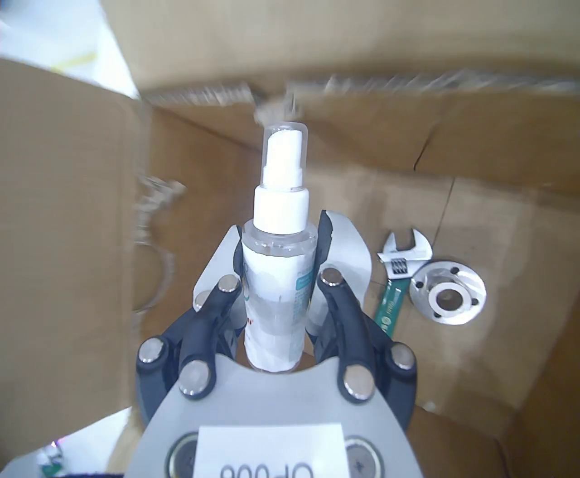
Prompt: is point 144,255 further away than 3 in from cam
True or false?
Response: True

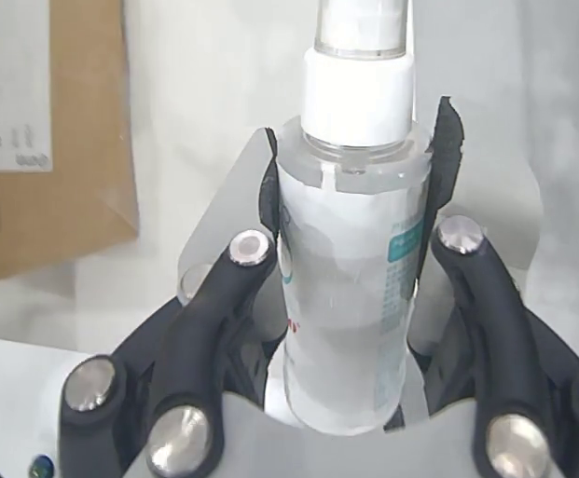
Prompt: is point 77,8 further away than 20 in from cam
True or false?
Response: False

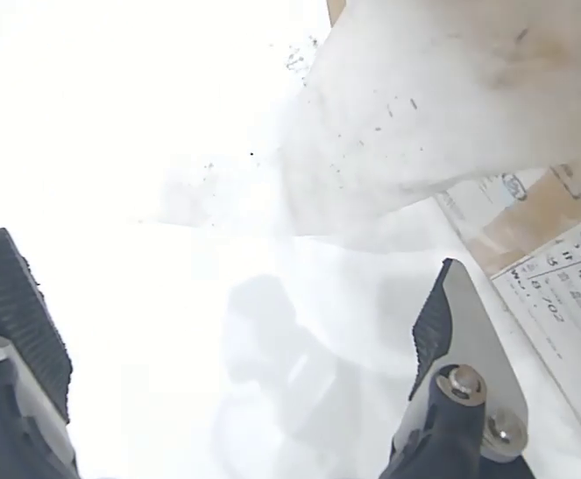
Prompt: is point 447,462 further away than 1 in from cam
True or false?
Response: True

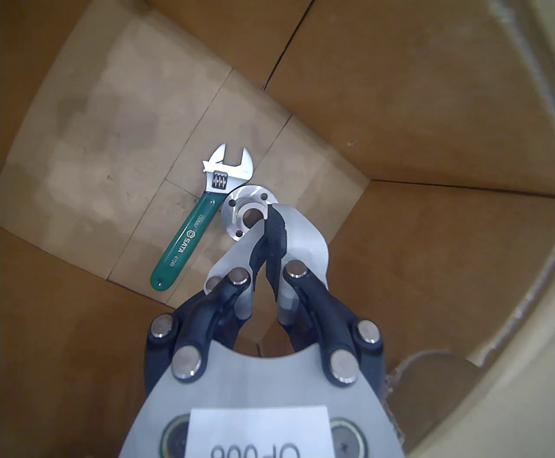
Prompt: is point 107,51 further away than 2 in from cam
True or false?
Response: True

